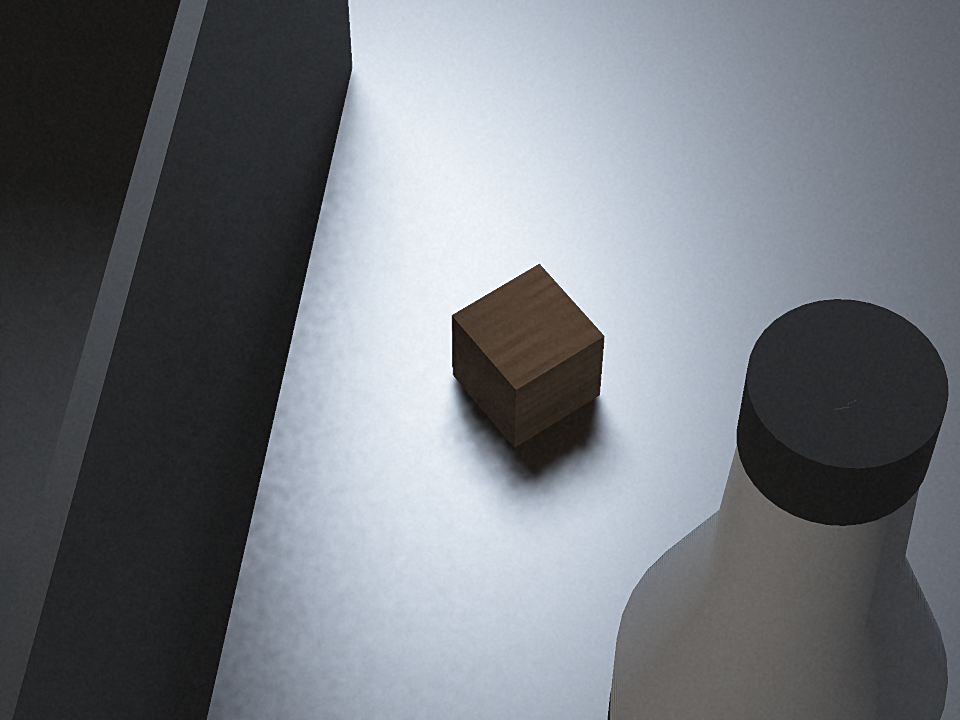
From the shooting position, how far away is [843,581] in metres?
0.382

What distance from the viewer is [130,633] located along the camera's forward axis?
0.482 metres

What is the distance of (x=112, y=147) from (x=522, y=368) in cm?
14.6

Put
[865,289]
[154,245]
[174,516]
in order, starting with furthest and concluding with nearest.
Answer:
[865,289] → [174,516] → [154,245]

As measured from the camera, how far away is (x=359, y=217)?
0.665 metres

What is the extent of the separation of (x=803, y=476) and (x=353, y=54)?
1.197ft

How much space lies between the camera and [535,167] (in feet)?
2.214

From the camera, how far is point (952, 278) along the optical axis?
25.76 inches

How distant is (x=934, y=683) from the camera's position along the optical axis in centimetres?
42.7

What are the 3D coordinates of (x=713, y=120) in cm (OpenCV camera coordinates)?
(6.6, -6.8, 68.4)

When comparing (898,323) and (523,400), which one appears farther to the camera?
(523,400)

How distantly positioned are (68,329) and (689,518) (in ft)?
0.561

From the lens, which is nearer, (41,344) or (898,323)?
(898,323)

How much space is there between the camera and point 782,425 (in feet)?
1.170

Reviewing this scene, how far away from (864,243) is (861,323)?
29.9 centimetres

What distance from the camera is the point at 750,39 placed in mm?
701

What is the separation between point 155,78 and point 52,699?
300 mm

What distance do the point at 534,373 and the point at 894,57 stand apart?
0.548 feet

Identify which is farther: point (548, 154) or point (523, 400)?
point (548, 154)

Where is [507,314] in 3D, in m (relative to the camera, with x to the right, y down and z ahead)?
(0.007, -0.012, 0.614)

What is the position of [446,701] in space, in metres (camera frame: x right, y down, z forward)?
(-0.008, 0.082, 0.585)

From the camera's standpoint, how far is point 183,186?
1.579 feet

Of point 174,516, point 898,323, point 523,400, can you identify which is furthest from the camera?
point 523,400
